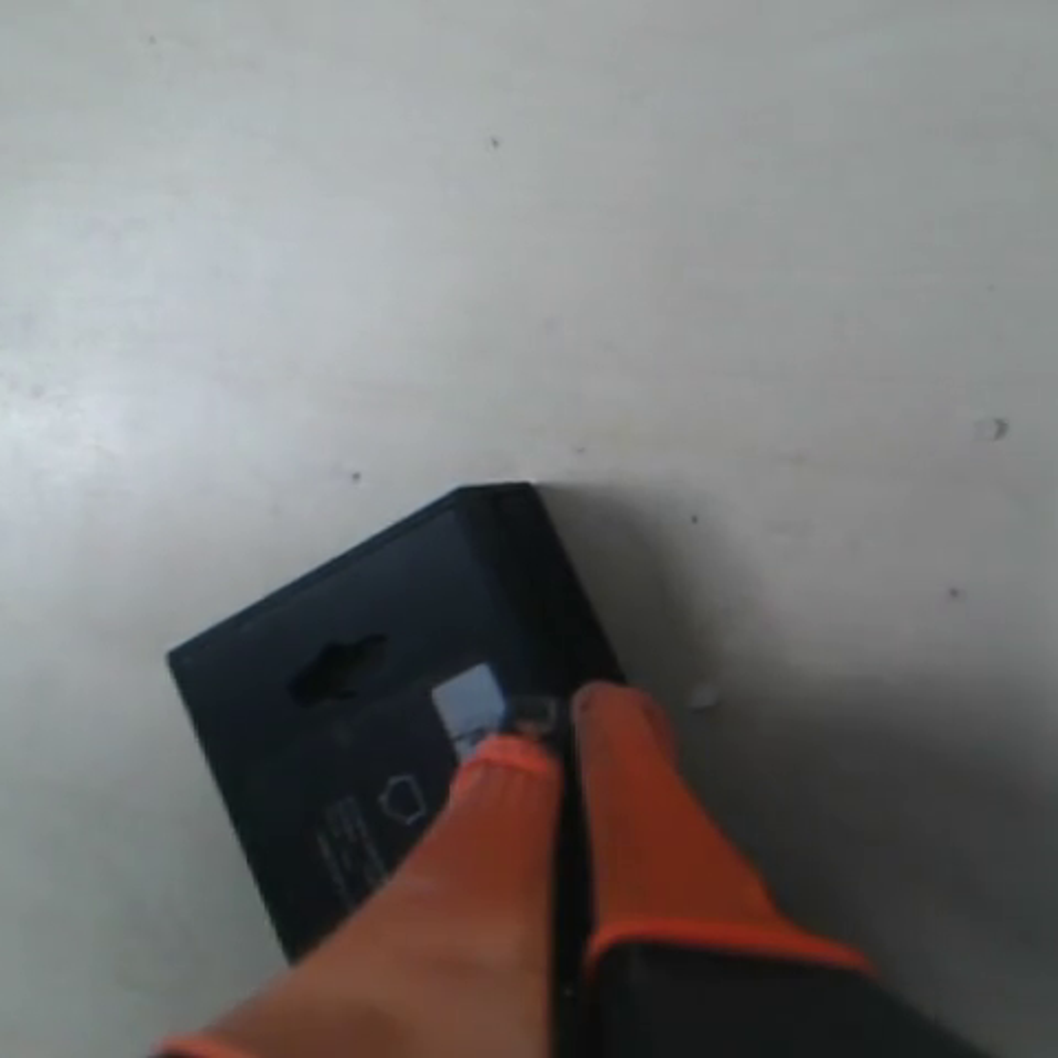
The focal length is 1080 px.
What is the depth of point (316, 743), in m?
0.139
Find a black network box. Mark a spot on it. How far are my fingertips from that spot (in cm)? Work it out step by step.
Where the fingertips would meet: at (573, 771), depth ≈ 12.0 cm
Black network box: at (340, 699), depth ≈ 13.7 cm
Ahead = object depth - fingertip depth = 13.7 - 12.0 = 1.7 cm
Right of the fingertips ≈ -2.9 cm
Down from the fingertips ≈ -0.5 cm
Straight-line distance = √(ahead² + right² + down²) = √(1.7² + (-2.9)² + (-0.5)²) = 3.4 cm
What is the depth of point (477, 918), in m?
0.074
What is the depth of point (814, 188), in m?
0.139
